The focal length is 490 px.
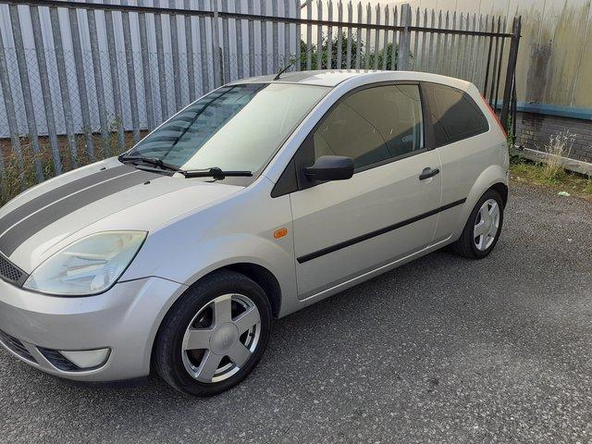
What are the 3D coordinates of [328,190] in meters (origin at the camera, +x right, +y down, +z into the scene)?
(0.20, -0.19, 2.95)

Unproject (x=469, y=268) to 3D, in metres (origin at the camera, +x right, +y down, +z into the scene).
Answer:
(1.50, 0.40, 4.28)

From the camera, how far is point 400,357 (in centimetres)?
298

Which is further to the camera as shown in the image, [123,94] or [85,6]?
[123,94]

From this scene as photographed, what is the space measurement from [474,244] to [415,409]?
214 cm

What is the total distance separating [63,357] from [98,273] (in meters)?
0.44

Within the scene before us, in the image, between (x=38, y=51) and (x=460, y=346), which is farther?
(x=38, y=51)

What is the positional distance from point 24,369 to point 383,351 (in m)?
2.13

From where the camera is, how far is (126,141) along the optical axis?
20.8 ft

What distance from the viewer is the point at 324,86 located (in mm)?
3250

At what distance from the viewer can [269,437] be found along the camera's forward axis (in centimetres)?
236

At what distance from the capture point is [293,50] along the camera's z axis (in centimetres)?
684

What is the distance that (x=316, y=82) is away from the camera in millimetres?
3332

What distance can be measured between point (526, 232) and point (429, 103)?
232cm

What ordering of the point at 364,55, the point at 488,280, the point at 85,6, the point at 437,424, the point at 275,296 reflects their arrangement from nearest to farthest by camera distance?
the point at 437,424, the point at 275,296, the point at 488,280, the point at 85,6, the point at 364,55

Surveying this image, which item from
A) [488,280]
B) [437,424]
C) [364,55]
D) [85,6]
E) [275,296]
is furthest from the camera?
[364,55]

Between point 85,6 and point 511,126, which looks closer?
point 85,6

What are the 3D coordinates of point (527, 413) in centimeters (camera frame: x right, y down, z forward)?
(116, 96, 247)

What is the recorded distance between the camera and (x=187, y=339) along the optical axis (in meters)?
2.45

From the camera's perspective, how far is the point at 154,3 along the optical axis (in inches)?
263

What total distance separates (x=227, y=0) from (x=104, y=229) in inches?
238

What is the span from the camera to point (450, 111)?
3904 mm

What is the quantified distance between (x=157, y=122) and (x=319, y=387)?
186 inches
